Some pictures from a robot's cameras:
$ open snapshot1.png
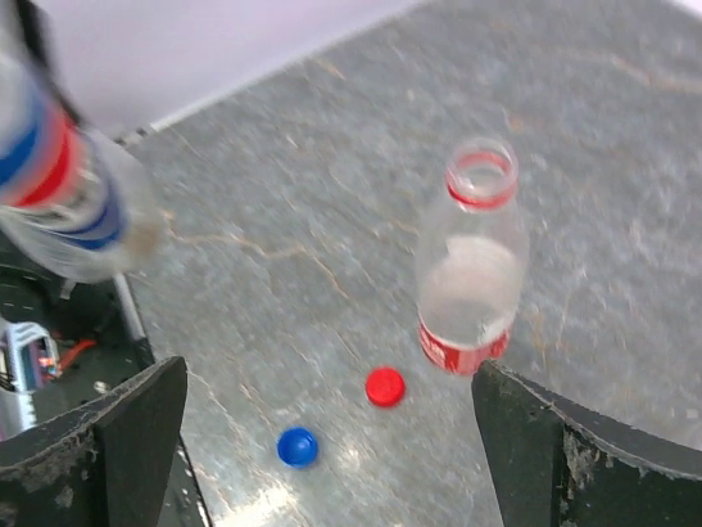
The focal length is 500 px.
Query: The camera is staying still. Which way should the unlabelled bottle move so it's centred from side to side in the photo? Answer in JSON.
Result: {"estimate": "left"}
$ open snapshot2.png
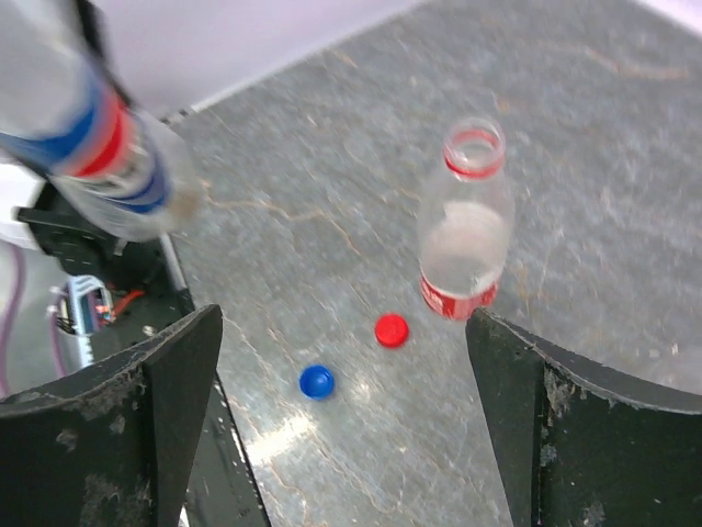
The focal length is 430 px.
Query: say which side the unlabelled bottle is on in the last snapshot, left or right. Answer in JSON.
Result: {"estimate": "right"}
